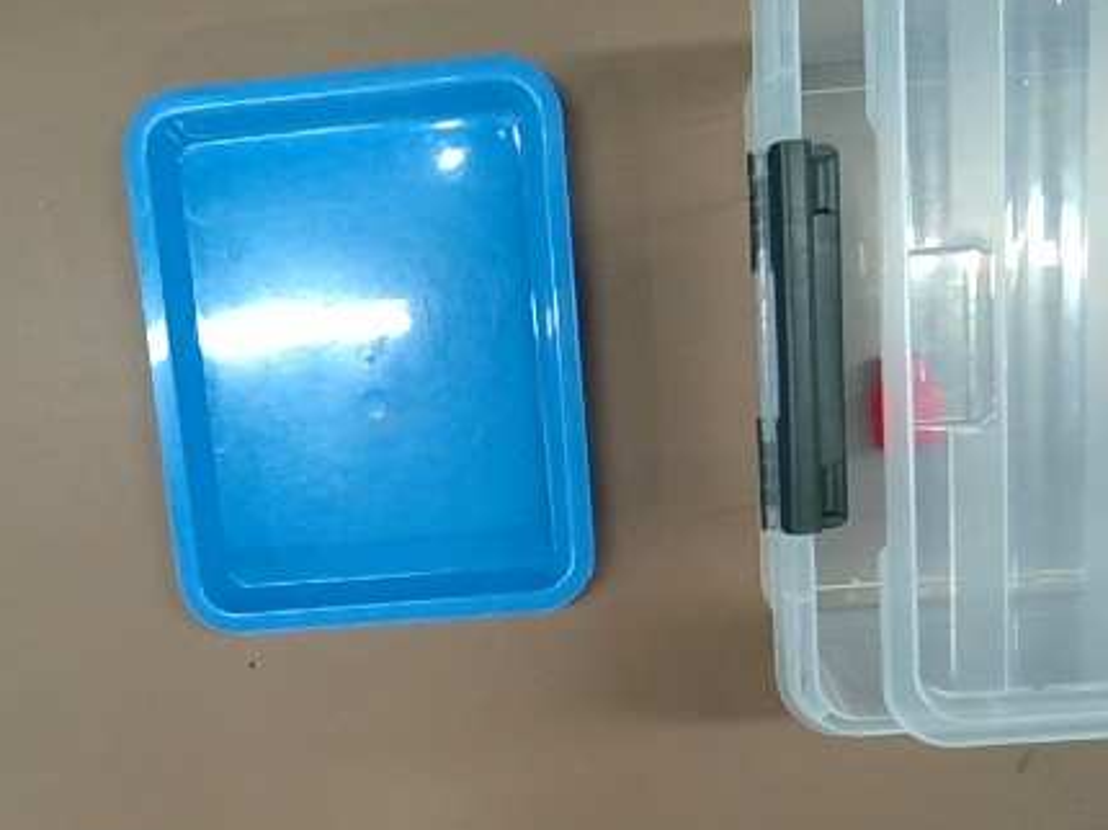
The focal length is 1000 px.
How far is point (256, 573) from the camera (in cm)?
65.7
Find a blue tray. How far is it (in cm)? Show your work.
Position in the image: (356, 235)
Endpoints: (338, 76), (384, 618)
Size in pixels = sqrt((384 - 338)^2 + (618 - 76)^2) = 544 px
Actual size: about 32.5 cm
Distance = focal length * actual size / size in pixels = 1000 * 32.5 / 544 = 59.7 cm
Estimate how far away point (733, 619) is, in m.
0.652
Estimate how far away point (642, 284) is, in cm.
62.2
